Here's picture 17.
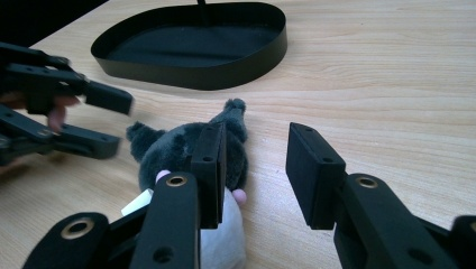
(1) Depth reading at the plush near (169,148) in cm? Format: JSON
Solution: {"result_cm": 14.5}
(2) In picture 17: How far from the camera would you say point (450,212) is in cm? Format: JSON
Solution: {"result_cm": 13.6}
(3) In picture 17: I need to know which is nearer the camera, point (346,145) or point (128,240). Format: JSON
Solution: {"result": "point (128,240)"}
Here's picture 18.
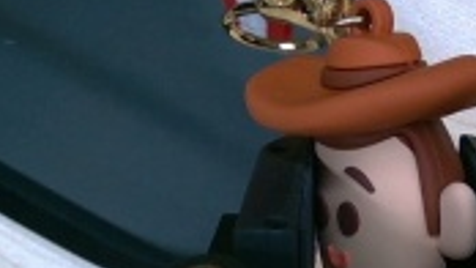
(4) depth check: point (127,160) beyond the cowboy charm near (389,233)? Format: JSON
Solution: {"result": true}
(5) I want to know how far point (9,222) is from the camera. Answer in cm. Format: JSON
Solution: {"result_cm": 28.1}
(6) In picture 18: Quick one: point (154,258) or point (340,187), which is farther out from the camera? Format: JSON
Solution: {"result": "point (154,258)"}
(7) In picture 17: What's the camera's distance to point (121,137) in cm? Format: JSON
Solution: {"result_cm": 24.4}
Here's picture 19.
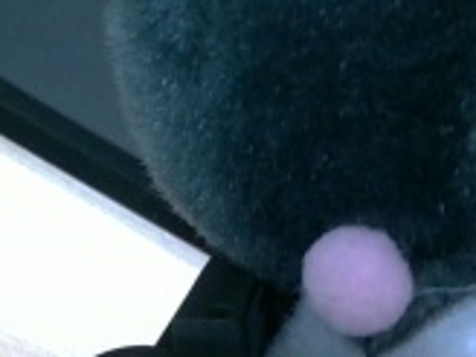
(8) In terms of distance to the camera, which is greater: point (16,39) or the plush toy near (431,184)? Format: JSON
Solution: {"result": "point (16,39)"}
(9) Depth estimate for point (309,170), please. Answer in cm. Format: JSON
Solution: {"result_cm": 6.4}
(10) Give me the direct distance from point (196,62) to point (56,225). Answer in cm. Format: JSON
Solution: {"result_cm": 19.1}
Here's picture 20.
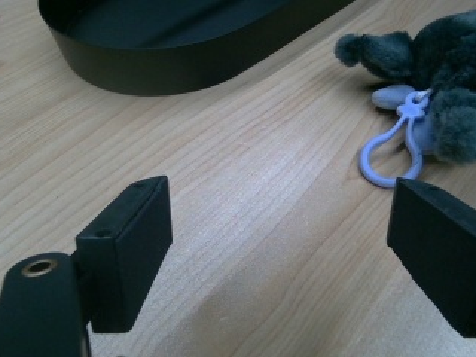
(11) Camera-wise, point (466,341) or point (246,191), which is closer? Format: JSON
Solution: {"result": "point (466,341)"}
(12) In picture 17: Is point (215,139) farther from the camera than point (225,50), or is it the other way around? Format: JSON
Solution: {"result": "point (225,50)"}
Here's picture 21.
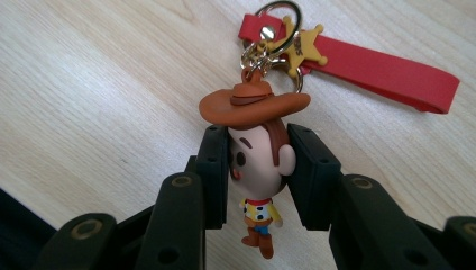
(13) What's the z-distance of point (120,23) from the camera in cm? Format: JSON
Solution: {"result_cm": 12.3}
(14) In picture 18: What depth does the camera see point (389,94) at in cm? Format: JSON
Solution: {"result_cm": 8.5}
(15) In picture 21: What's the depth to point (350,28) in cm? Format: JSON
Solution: {"result_cm": 12.4}
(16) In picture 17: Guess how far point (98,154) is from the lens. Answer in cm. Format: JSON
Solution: {"result_cm": 18.5}
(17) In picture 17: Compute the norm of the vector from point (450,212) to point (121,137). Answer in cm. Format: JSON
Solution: {"result_cm": 26.3}
